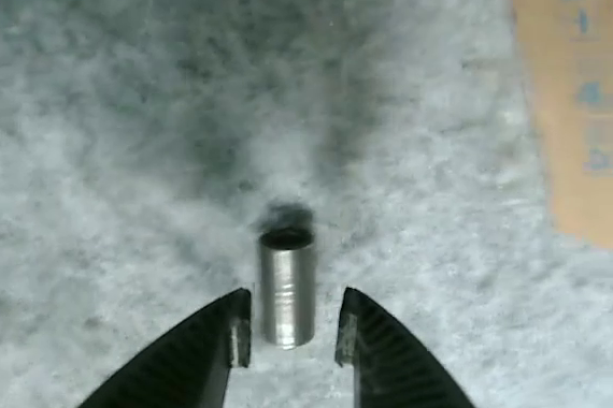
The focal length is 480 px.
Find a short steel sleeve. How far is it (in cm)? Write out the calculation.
Location: (285, 283)
Endpoints: (285, 227), (285, 349)
Span in pixels = 349 - 227 = 122 px
Actual span ≈ 3.8 cm
Depth = focal length × actual span / span in pixels = 480 × 3.8 / 122 = 15.0 cm
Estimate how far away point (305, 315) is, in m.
0.153
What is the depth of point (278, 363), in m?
0.168
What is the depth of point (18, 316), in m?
0.136
